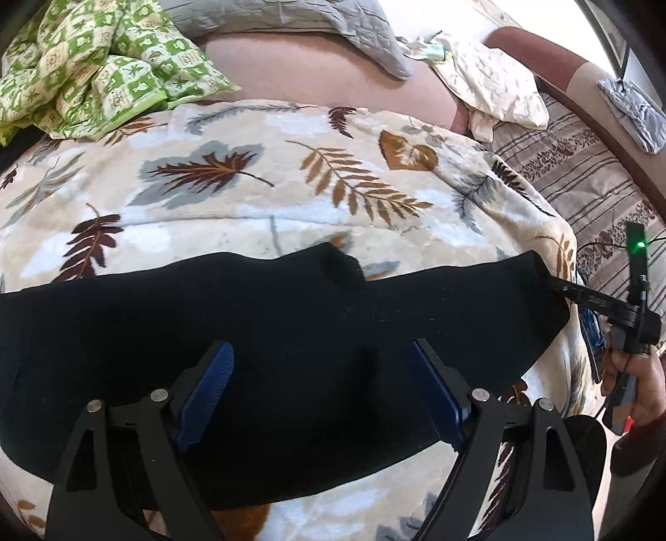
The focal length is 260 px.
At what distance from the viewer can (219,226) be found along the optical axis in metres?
0.20

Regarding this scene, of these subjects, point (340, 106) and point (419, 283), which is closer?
point (419, 283)

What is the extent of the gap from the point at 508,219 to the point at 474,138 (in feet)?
1.43

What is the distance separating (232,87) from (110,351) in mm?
441

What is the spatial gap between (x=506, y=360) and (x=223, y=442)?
0.704ft

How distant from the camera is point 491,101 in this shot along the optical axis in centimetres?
44.6

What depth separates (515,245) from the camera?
0.30 meters

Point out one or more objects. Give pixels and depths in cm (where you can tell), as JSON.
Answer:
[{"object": "cream blanket", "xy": [249, 200], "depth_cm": 22.2}, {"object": "cream cloth", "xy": [495, 87], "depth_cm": 41.9}, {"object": "grey pillow", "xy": [291, 20]}, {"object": "green checked cloth", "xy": [96, 70]}, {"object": "striped brown cover", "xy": [595, 182]}]

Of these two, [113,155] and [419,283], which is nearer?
[419,283]

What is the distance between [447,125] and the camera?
1.798ft

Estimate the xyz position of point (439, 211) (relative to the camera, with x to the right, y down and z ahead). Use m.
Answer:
(0.154, -0.079, 0.299)

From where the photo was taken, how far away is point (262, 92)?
418 mm

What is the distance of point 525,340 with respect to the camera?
0.604ft

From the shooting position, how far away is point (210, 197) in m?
0.21

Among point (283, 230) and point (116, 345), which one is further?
point (283, 230)

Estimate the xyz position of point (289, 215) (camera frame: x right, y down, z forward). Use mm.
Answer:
(-28, -51, 223)

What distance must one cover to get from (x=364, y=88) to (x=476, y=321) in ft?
1.73

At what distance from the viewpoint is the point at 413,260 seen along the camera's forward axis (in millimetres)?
230
